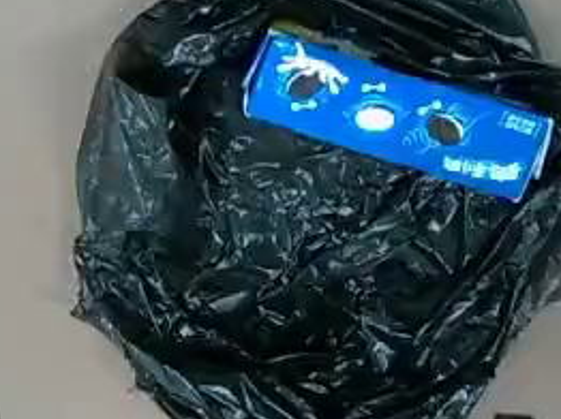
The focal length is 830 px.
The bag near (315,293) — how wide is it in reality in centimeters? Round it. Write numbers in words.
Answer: thirty-four centimetres
